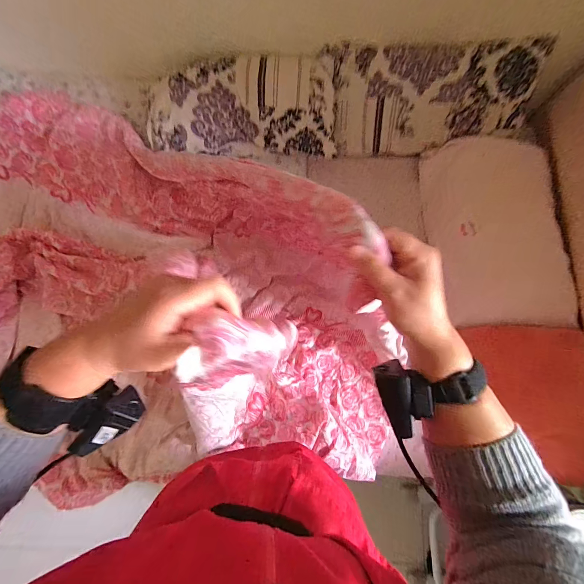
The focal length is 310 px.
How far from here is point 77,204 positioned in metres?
0.905

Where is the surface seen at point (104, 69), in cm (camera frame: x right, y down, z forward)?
(-79.9, -94.9, 133.0)

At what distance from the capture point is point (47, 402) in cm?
23.8

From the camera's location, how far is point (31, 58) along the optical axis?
3.688 feet

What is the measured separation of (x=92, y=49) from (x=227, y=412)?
153.3 centimetres

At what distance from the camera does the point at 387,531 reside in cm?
73.7

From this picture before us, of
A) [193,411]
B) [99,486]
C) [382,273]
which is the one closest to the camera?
[382,273]

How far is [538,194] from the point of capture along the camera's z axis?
92.8 centimetres

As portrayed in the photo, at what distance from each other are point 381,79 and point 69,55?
1.219m

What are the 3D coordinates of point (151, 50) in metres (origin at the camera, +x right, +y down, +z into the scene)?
(-0.634, -1.090, 1.411)

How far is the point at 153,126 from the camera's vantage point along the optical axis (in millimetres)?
911

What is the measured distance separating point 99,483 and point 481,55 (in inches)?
60.96

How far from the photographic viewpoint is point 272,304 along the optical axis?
90.7 cm

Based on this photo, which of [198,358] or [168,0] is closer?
[198,358]

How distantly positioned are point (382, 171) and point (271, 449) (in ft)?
3.010

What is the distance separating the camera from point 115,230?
2.961 feet

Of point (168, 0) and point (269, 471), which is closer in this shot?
point (269, 471)

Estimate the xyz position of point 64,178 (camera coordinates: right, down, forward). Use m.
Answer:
(-0.660, -0.330, 0.907)

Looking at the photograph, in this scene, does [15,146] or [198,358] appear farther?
[15,146]

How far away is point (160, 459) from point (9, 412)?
683 millimetres

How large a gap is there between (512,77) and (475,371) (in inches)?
41.47

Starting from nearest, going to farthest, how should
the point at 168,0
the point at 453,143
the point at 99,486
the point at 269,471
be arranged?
the point at 269,471, the point at 99,486, the point at 453,143, the point at 168,0

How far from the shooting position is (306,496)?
0.374 metres
